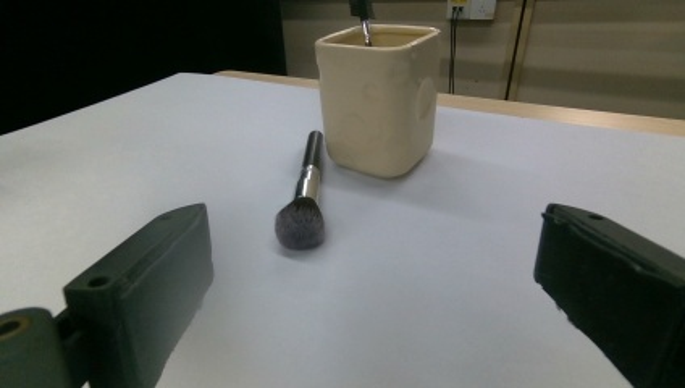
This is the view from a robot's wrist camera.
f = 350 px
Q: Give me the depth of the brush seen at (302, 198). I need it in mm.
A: 253 mm from the camera.
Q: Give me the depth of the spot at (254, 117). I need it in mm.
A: 443 mm from the camera.
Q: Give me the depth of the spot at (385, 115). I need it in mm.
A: 261 mm from the camera.
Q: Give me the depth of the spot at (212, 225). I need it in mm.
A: 269 mm from the camera.
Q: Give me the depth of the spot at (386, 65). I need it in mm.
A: 241 mm from the camera.
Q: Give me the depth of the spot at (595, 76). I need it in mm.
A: 1239 mm from the camera.
